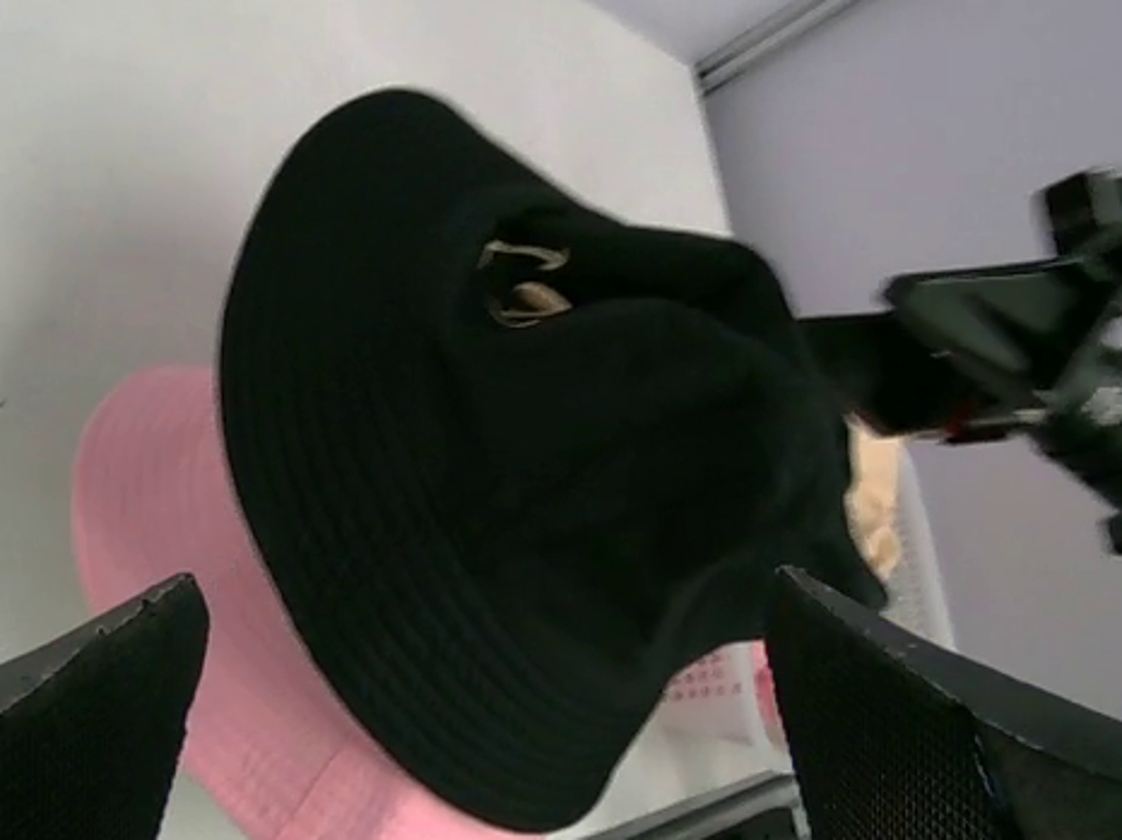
(1) is a 0.08 m opening between the fingers wide enough for the black hat near [540, 436]?
(A) Yes (B) No
Solution: B
(2) The location of the black hat near [540, 436]: how do I move the pink hat near [278, 749] there, using the camera's left/right, up/down and forward/back?
(A) 0.084 m left, then 0.101 m down, then 0.028 m back (B) 0.084 m right, then 0.101 m down, then 0.028 m back (C) 0.084 m right, then 0.101 m up, then 0.028 m back (D) 0.084 m left, then 0.101 m up, then 0.028 m back
Solution: C
